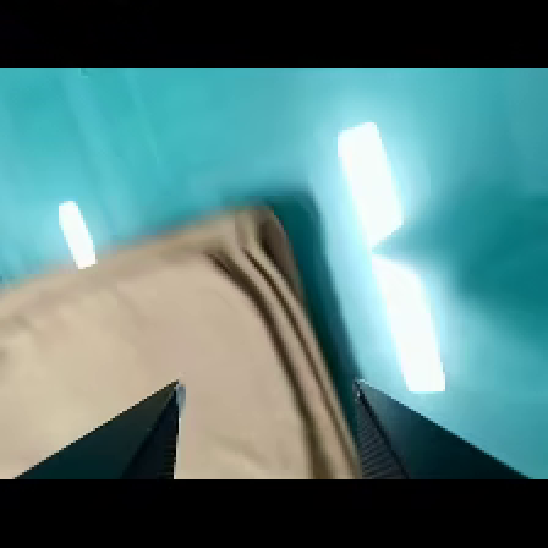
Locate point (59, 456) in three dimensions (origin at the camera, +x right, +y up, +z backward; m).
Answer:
(-0.044, -0.038, -0.139)

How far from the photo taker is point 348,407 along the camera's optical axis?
0.840 ft

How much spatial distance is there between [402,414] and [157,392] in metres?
0.08

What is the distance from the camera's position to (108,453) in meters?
0.14

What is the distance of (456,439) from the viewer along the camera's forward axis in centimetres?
14.4

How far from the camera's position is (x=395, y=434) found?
151 mm

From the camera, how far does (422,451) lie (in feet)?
0.45

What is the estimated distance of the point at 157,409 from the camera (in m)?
0.17

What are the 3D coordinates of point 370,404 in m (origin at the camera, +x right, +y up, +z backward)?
(0.041, -0.031, -0.171)

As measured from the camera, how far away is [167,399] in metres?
0.18

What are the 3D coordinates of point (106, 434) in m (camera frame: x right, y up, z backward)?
(-0.035, -0.035, -0.151)

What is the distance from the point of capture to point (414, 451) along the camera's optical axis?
0.14 meters

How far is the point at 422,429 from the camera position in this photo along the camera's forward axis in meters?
0.15
